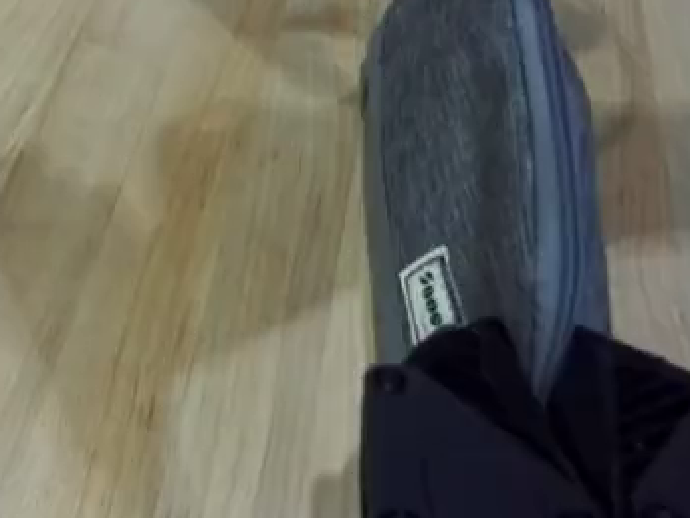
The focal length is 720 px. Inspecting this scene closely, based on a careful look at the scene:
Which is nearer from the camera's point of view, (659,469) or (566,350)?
(659,469)

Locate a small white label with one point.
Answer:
[427, 296]

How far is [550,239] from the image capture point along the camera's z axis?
17.5 cm

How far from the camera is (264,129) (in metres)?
0.315

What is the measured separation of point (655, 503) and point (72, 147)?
0.879ft

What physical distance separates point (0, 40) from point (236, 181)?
137 mm

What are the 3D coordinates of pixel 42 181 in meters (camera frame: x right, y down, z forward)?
(-0.122, -0.031, 0.293)

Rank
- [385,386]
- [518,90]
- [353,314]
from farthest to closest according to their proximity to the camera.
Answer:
[353,314], [518,90], [385,386]

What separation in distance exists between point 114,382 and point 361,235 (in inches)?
4.25

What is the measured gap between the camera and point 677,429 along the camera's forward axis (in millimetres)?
121

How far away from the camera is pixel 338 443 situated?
240 millimetres

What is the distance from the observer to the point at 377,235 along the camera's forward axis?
0.273 metres

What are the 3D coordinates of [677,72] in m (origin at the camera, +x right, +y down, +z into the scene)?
(0.161, -0.090, 0.353)

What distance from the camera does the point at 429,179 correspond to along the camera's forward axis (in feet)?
0.732

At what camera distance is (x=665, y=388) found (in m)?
0.138

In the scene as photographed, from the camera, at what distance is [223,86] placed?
0.328 m

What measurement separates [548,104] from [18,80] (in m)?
0.242

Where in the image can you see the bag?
[482, 155]

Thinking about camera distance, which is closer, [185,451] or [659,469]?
[659,469]
